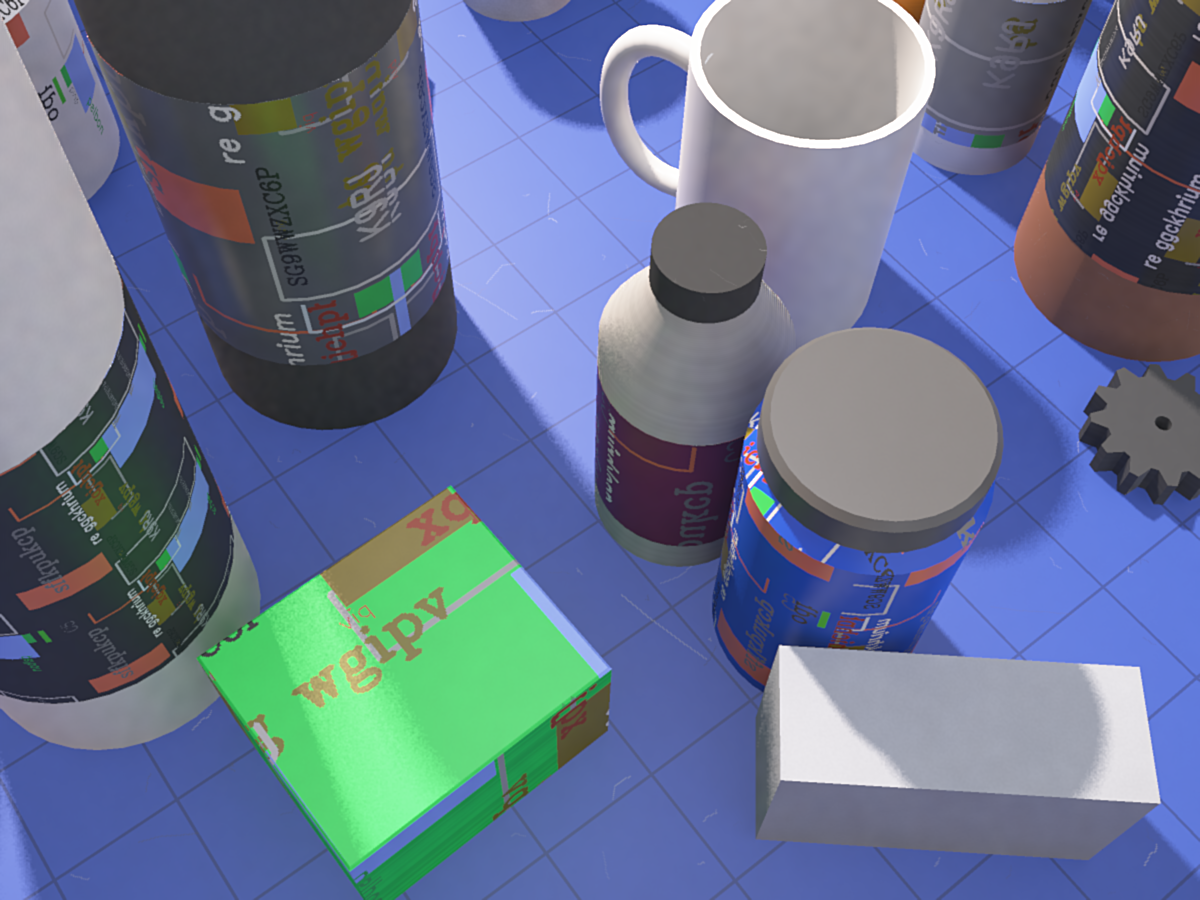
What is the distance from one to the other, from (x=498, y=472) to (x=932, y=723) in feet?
0.571

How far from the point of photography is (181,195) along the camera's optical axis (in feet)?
1.240

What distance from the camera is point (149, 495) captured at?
1.096ft

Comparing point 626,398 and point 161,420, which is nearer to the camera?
point 161,420

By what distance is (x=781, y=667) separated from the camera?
1.211ft

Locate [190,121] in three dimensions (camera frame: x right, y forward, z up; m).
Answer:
(-0.105, 0.347, 0.084)

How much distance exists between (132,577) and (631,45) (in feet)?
0.776

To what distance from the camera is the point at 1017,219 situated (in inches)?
20.76

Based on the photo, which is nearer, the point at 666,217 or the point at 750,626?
the point at 666,217

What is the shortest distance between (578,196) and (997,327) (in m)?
0.167

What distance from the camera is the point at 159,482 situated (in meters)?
0.337

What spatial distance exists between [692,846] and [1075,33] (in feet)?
1.037

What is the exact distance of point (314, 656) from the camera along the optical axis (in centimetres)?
37.5

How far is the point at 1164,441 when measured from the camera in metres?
0.461

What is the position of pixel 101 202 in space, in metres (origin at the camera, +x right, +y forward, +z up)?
(-0.193, 0.525, 0.096)

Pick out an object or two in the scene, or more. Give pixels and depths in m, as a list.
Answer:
- box [412,693]: 0.370 m
- bottle [684,383]: 0.366 m

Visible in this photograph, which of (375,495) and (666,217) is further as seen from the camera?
(375,495)

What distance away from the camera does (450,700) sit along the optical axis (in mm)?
369
